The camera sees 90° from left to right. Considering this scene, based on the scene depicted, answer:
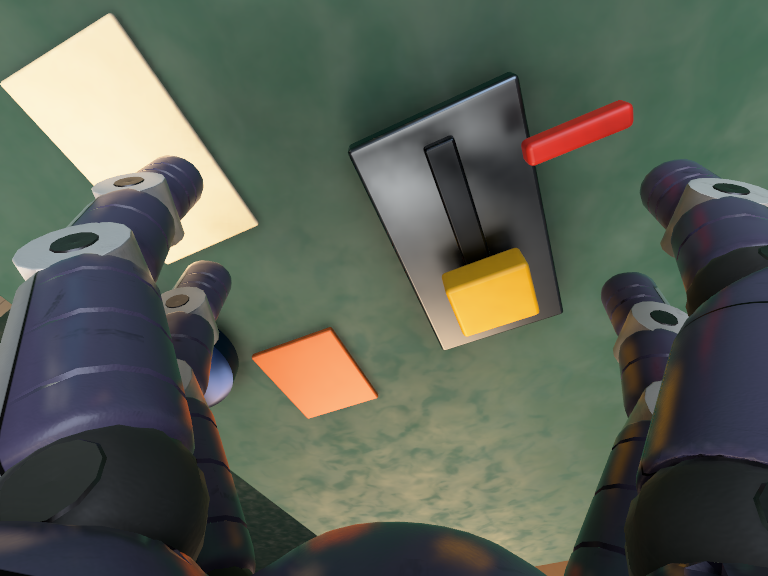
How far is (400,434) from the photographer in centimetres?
42.2

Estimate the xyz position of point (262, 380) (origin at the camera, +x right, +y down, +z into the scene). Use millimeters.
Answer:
(-116, 88, 363)

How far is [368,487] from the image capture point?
0.490 metres

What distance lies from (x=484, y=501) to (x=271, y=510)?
1.981 metres

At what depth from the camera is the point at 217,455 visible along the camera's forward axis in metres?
0.125

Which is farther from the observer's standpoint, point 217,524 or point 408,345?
point 408,345

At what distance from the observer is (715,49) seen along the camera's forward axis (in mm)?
212

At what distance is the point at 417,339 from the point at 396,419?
11.8 centimetres

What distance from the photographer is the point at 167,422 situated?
67 mm

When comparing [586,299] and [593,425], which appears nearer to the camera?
[586,299]

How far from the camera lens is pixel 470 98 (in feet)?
0.669

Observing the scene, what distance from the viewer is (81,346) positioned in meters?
0.071

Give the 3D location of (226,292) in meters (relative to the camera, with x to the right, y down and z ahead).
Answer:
(-0.089, 0.003, 0.215)

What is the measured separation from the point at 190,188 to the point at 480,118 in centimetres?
15.4

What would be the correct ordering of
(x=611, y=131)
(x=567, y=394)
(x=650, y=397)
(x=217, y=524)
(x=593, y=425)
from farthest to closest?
(x=593, y=425) > (x=567, y=394) > (x=611, y=131) > (x=650, y=397) > (x=217, y=524)

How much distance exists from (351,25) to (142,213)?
0.481 ft

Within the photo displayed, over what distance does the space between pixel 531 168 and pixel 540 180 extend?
0.102 feet

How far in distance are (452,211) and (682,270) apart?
0.428ft

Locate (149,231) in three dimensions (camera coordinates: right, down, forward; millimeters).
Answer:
(-79, -19, 129)

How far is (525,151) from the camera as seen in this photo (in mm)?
188

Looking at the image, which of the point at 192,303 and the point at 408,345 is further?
the point at 408,345

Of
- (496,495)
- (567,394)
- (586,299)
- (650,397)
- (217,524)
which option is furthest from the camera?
(496,495)

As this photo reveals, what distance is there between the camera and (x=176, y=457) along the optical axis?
0.199 ft
